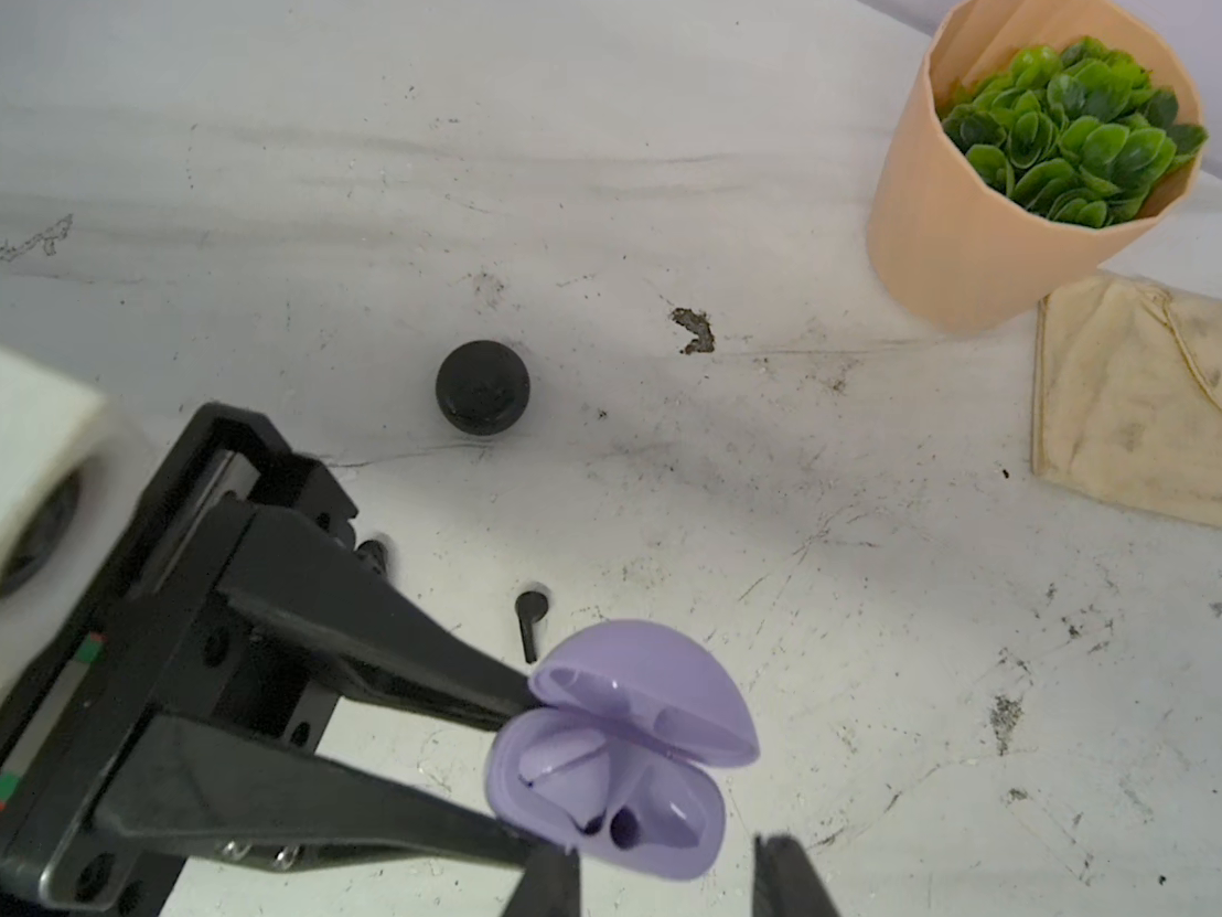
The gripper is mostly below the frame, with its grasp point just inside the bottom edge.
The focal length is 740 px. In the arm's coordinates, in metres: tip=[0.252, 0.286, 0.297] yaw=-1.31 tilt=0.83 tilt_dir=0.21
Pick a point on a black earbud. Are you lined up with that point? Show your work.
Black earbud: at (526, 621)
Spot straight below the gripper: (636, 834)
Gap right in the picture: about -0.047 m
Gap up in the picture: about 0.071 m
Picture right, in the arm's axes = (cos(yaw), sin(yaw)) = (cos(-1.31), sin(-1.31)) = (0.258, -0.966)
Picture up, in the arm's axes = (-sin(yaw), cos(yaw)) = (0.966, 0.258)
Move = gap right * picture right + gap up * picture up = -0.047 * (0.258, -0.966) + 0.071 * (0.966, 0.258) = (0.056, 0.064) m
Goal = tip + move = (0.252, 0.286) + (0.056, 0.064) = (0.308, 0.350) m
Length of the move = sqrt(0.056^2 + 0.064^2) = 0.085 m
Lined up (within 0.02 m)? 0.085 >= 0.02, so no
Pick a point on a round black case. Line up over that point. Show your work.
Round black case: at (482, 390)
Spot straight below the gripper: (636, 834)
Gap right in the picture: about -0.076 m
Gap up in the picture: about 0.182 m
Picture right, in the arm's axes = (cos(yaw), sin(yaw)) = (cos(-1.31), sin(-1.31)) = (0.258, -0.966)
Picture up, in the arm's axes = (-sin(yaw), cos(yaw)) = (0.966, 0.258)
Move = gap right * picture right + gap up * picture up = -0.076 * (0.258, -0.966) + 0.182 * (0.966, 0.258) = (0.156, 0.120) m
Goal = tip + move = (0.252, 0.286) + (0.156, 0.120) = (0.408, 0.406) m
Length of the move = sqrt(0.156^2 + 0.120^2) = 0.197 m
Lined up to begin with (within 0.02 m)? 0.197 >= 0.02, so no
